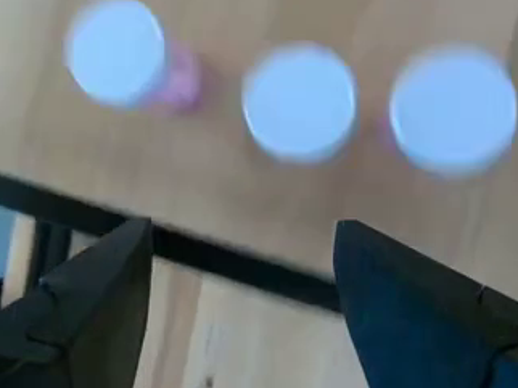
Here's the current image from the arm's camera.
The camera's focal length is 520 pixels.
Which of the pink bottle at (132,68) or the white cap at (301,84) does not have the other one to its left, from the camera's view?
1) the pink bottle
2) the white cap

1

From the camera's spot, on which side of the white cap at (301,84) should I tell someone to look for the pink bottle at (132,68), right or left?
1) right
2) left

2

